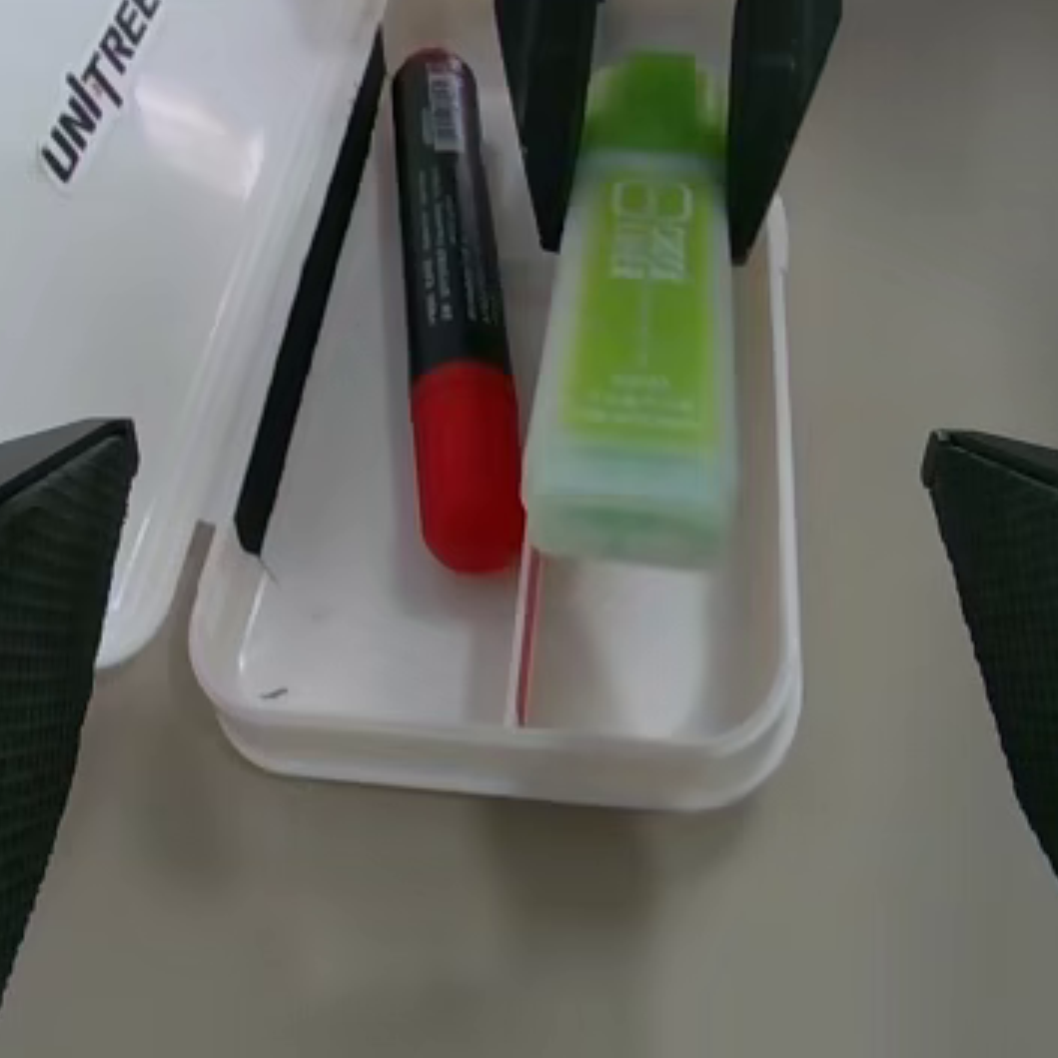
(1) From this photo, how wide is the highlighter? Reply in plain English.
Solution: Looks like 3 centimeters.
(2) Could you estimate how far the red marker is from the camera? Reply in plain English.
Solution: About 21 centimeters.
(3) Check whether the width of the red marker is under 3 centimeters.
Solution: yes
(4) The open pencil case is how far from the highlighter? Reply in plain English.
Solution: Estimated: 6 centimeters.
